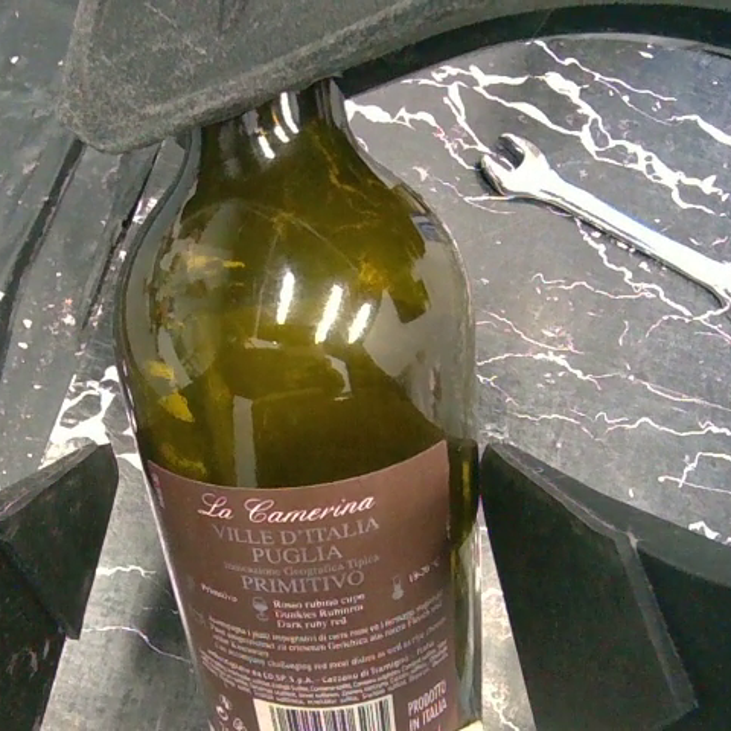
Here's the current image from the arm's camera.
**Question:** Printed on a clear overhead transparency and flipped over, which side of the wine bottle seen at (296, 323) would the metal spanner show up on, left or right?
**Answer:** left

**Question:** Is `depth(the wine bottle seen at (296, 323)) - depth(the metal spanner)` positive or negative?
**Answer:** negative

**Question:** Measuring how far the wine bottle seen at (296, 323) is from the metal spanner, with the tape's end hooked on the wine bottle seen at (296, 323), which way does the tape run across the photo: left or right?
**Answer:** right

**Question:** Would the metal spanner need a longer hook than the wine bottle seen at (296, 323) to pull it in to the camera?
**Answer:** yes

